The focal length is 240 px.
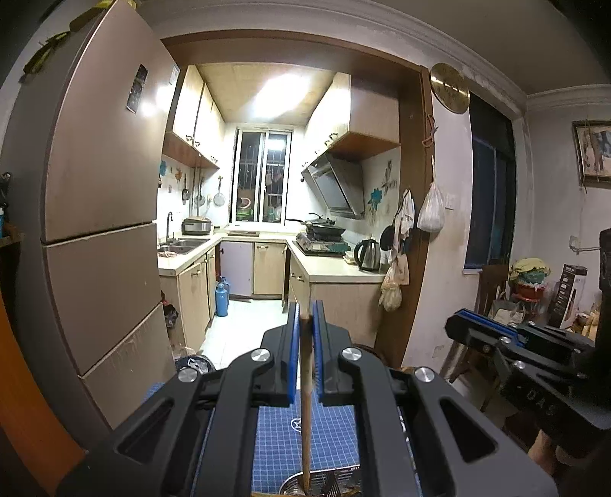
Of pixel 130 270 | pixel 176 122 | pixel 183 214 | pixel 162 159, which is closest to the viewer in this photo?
pixel 130 270

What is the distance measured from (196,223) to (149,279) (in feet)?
6.474

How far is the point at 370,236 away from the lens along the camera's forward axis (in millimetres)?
1819

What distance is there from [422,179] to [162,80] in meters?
1.305

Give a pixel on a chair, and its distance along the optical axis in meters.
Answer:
[492, 282], 1.313 meters

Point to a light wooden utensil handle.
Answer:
(305, 401)

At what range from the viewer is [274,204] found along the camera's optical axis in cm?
322.7

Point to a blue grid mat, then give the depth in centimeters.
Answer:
[282,444], 35.7 centimeters

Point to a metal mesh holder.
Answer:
(324, 483)

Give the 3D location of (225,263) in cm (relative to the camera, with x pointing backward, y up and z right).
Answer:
(-265.9, -11.8, -95.8)

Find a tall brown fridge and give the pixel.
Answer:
[94, 229]

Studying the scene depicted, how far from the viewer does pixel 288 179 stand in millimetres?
3148

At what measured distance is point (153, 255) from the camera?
2.605 feet

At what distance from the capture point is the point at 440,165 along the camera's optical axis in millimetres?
1078

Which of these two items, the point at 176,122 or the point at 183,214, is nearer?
the point at 176,122

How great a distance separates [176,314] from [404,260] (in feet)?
4.569

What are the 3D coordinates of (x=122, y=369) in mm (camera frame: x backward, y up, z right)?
(-505, -370, -589)

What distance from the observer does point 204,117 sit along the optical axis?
1779mm

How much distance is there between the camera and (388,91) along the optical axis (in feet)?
4.006

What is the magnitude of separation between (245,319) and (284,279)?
680 mm

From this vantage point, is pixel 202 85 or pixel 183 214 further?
pixel 183 214

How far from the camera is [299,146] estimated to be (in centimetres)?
304.3
